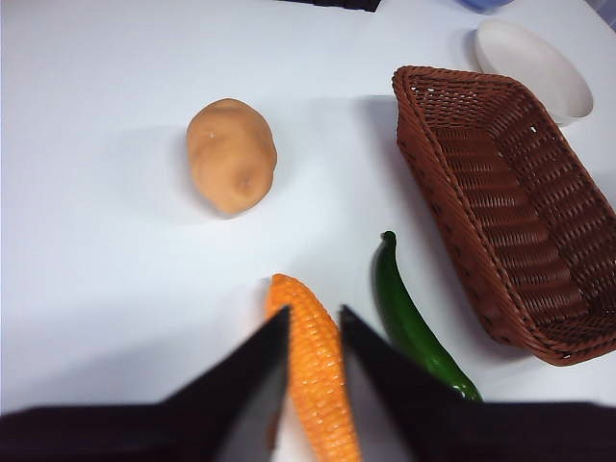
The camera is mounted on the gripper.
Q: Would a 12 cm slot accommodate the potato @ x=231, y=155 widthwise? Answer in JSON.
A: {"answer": true}
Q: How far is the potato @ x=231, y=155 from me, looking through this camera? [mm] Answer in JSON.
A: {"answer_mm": 299}
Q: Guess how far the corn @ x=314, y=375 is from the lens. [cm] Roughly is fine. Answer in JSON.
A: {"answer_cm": 25}
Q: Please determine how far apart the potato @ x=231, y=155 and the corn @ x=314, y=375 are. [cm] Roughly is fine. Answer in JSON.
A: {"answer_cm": 15}
